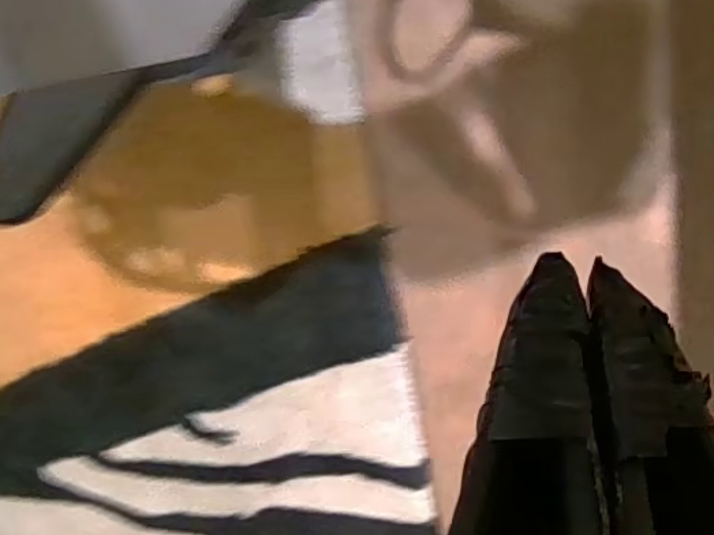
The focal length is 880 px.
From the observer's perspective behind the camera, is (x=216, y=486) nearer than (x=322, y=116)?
No

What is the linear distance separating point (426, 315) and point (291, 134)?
0.145 metres

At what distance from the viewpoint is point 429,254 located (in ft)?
1.888

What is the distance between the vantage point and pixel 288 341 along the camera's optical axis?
644 millimetres

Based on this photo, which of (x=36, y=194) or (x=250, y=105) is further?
(x=250, y=105)

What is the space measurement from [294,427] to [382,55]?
0.290m

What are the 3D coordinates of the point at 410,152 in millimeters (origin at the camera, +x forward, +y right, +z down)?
(552, 35, -70)

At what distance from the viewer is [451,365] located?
23.71 inches

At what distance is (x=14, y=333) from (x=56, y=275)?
0.080 m

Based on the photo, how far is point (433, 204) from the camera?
56.0 cm

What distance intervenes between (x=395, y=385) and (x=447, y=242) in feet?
0.392

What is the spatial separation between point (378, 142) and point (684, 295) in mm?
211

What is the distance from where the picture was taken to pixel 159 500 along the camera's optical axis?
764 millimetres

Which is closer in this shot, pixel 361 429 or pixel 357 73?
pixel 357 73

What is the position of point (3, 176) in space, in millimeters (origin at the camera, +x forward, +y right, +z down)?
(388, -140, -35)

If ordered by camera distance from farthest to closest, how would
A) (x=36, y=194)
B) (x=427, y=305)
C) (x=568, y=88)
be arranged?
(x=427, y=305) → (x=568, y=88) → (x=36, y=194)

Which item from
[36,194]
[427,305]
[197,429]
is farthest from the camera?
[197,429]

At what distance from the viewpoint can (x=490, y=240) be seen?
0.555m

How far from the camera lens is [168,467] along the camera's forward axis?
2.440 ft

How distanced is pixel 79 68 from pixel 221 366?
36.7 cm

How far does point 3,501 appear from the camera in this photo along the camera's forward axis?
848mm

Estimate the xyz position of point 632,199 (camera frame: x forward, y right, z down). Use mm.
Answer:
(511, 164, -40)

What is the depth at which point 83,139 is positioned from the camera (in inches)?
14.41
